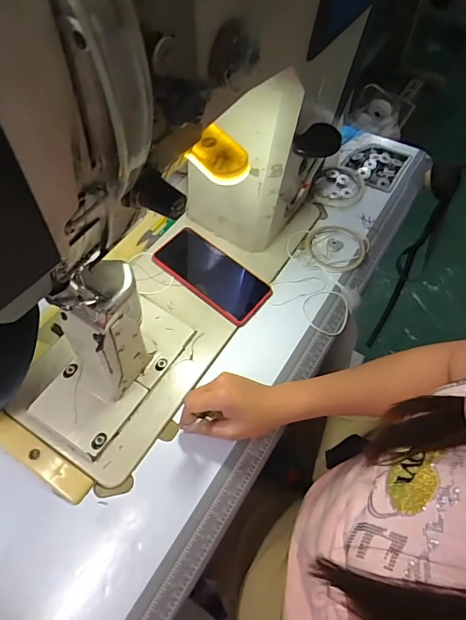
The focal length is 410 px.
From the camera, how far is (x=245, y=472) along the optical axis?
0.470m

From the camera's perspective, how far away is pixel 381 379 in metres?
0.476

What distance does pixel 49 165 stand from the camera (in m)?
0.196

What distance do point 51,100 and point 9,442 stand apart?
40.9cm

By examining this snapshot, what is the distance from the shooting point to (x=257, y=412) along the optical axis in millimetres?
446

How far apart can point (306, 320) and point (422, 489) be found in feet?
0.967

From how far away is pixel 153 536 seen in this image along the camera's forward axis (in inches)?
16.70

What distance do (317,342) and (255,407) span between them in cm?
15.6

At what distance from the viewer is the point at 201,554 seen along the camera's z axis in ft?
1.402

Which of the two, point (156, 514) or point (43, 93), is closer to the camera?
point (43, 93)

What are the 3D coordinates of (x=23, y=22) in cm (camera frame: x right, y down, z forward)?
(-7.7, -10.6, 15.2)

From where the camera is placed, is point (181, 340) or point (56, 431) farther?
point (181, 340)

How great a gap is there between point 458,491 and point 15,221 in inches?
11.98

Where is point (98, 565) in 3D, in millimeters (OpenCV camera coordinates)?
(-134, 255, 412)

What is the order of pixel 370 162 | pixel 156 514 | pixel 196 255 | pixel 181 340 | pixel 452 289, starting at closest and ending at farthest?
pixel 156 514
pixel 181 340
pixel 370 162
pixel 196 255
pixel 452 289

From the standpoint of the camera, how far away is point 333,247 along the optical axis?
62.8 cm

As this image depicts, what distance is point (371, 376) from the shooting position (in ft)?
1.586

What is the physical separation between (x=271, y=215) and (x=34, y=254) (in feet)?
1.269

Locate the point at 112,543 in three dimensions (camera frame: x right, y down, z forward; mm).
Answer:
(-123, 239, 423)

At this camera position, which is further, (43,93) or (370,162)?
(370,162)

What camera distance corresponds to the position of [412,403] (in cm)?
35.7

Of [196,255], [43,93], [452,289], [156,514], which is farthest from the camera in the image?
[452,289]

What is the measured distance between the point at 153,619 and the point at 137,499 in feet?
0.354
